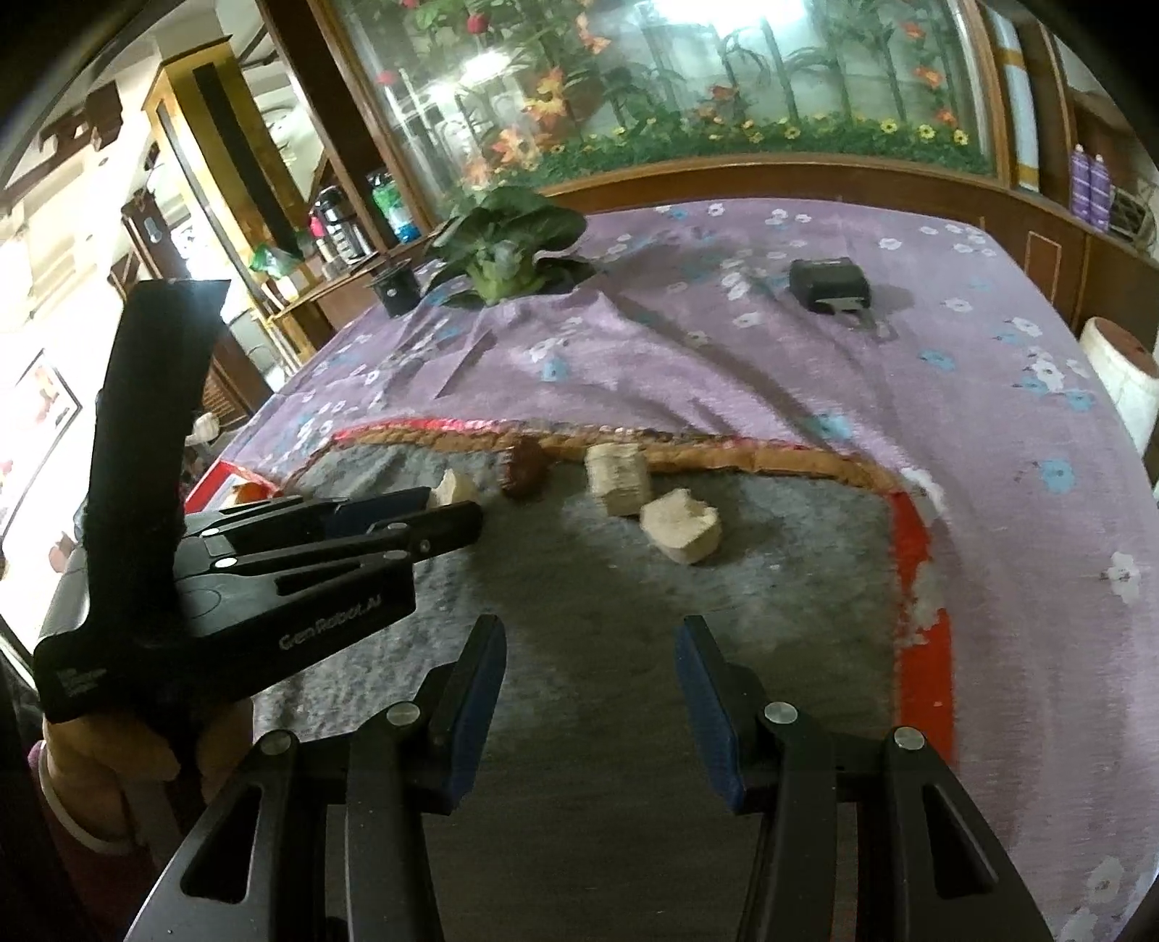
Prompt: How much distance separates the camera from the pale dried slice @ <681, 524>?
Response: 14.9 centimeters

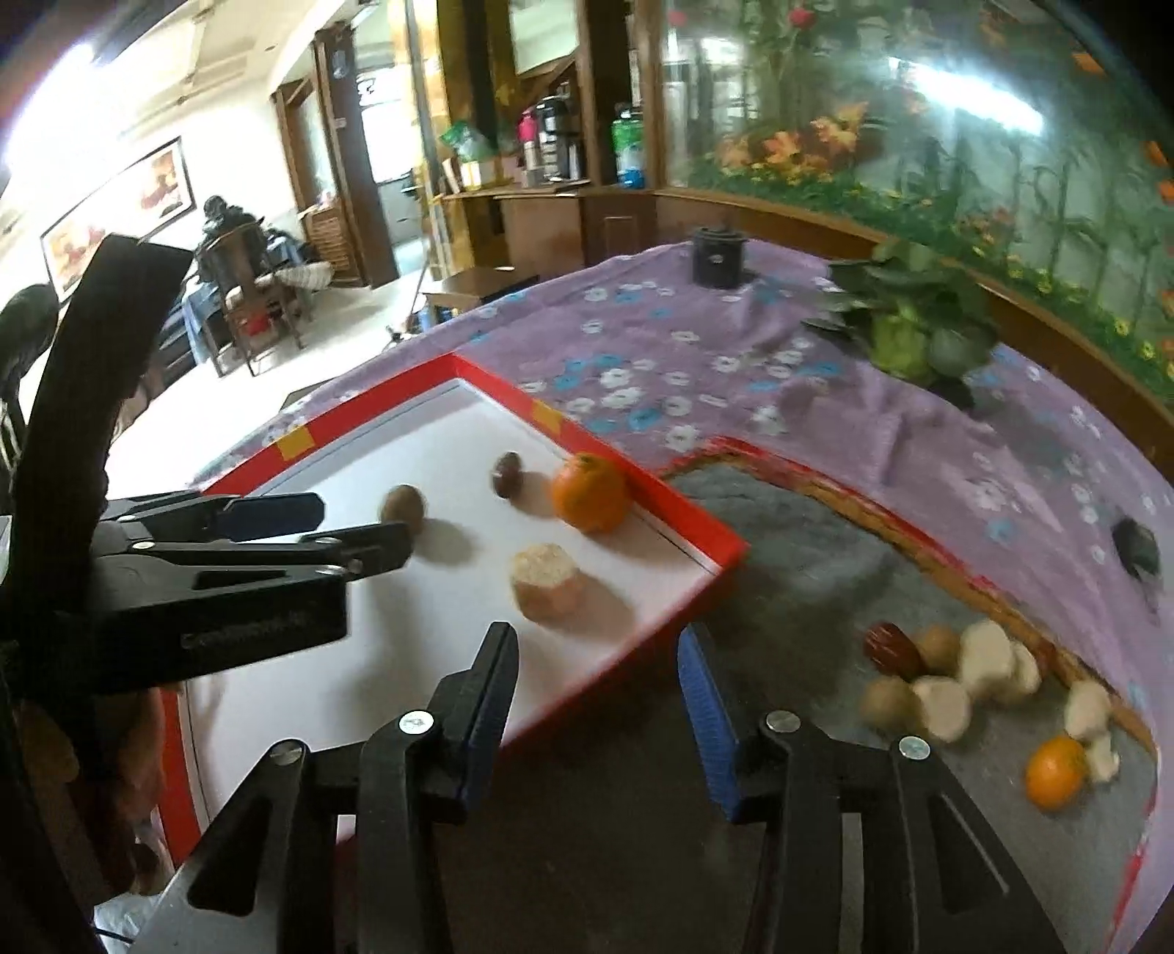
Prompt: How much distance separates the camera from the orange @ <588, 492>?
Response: 19.2 centimeters

